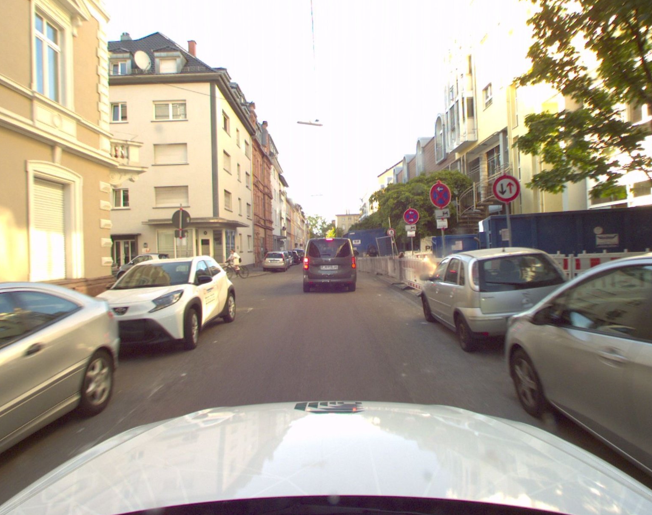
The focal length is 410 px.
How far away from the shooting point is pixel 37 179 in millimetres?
9551

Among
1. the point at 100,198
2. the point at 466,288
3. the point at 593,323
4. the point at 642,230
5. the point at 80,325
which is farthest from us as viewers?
the point at 100,198

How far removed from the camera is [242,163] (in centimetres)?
3412

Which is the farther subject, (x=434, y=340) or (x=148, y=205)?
(x=148, y=205)

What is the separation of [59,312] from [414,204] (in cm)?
1872

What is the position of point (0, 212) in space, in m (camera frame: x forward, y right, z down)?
(8.09, -6.46, -0.88)

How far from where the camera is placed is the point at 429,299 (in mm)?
8037

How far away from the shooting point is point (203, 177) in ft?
85.2

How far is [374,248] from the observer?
77.9 ft

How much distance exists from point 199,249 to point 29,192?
18084 mm

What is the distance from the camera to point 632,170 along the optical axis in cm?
816

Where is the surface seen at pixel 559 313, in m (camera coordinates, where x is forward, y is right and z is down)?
(3.35, 1.88, 0.44)

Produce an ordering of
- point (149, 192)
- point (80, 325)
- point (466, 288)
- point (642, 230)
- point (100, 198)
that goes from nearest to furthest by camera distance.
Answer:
1. point (80, 325)
2. point (466, 288)
3. point (642, 230)
4. point (100, 198)
5. point (149, 192)

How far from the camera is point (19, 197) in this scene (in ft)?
28.2

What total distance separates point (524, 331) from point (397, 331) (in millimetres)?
3946

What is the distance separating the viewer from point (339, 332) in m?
7.48

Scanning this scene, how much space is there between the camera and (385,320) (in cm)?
868

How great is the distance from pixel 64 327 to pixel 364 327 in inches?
206

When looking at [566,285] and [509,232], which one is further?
[509,232]

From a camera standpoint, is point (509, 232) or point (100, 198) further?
point (100, 198)

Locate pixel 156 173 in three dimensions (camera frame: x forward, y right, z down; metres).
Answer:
(25.91, -10.79, -5.29)

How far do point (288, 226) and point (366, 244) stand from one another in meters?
56.6

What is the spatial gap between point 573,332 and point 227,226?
2678 centimetres
